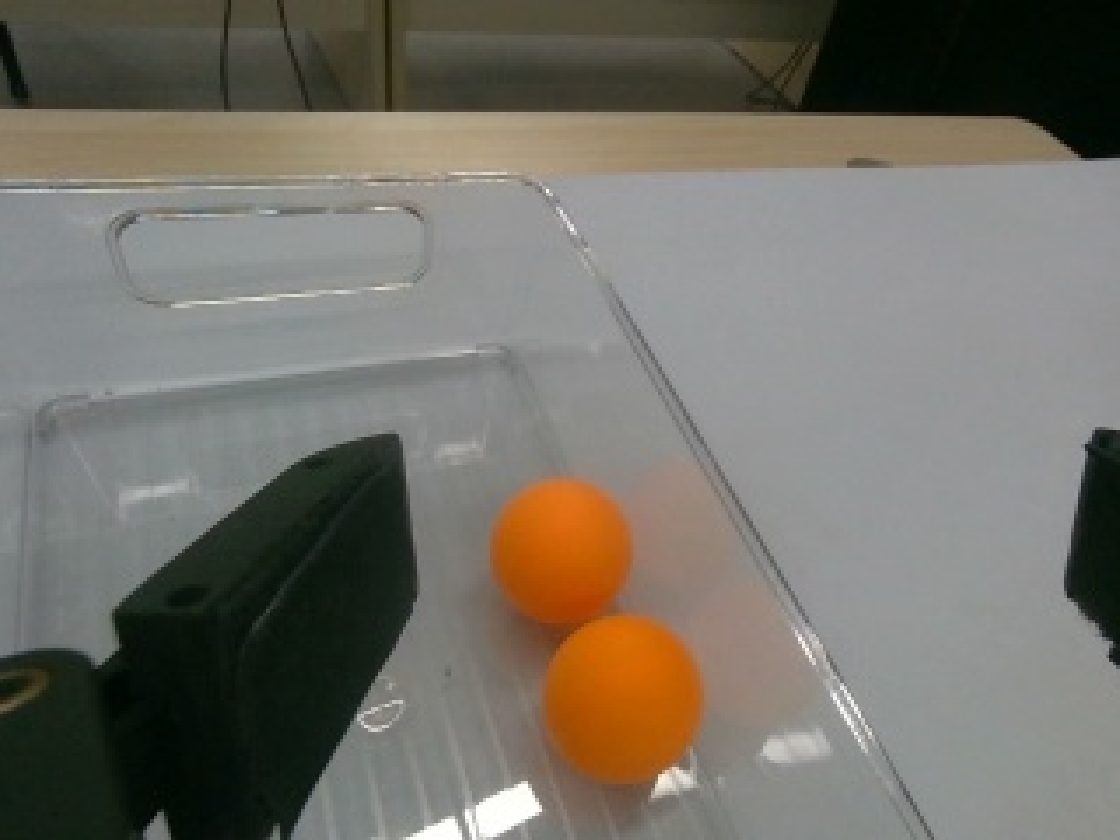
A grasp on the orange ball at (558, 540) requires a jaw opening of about 0.038 metres.
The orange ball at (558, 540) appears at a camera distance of 0.200 metres.
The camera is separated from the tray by 0.240 metres.
